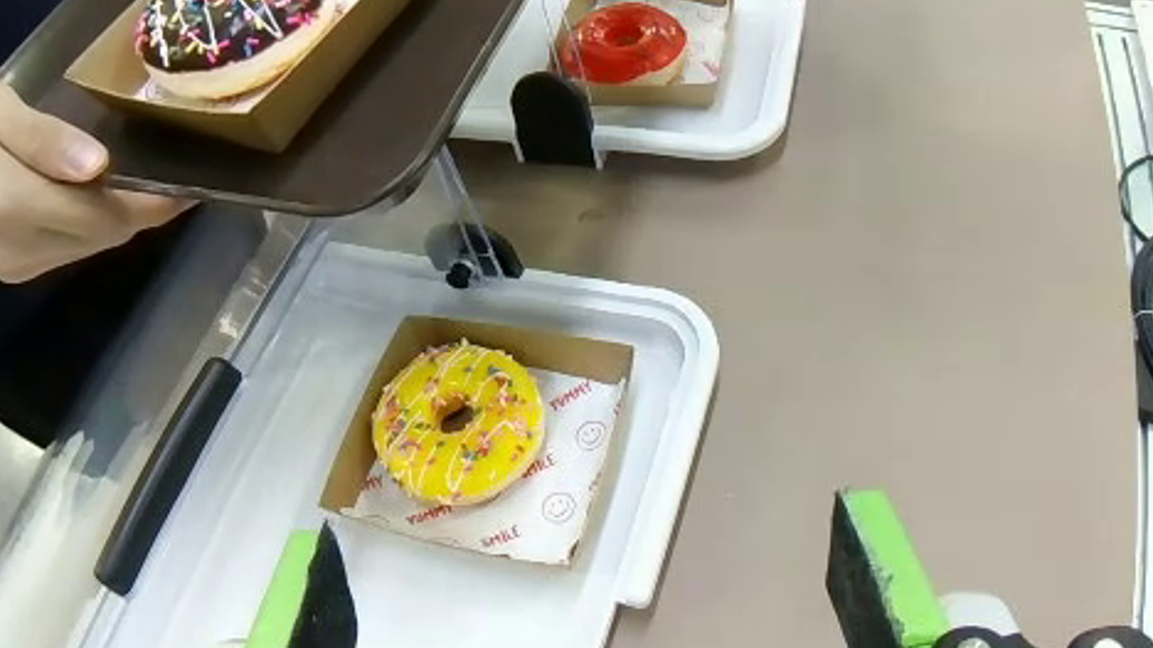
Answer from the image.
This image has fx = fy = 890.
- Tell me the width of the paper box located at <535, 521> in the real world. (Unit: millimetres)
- 146 millimeters.
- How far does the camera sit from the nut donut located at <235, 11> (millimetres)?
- 311 millimeters.
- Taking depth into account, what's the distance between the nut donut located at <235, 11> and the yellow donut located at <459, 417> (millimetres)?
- 252 millimeters.
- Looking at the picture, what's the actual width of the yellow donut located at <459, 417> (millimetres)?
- 90 millimeters.
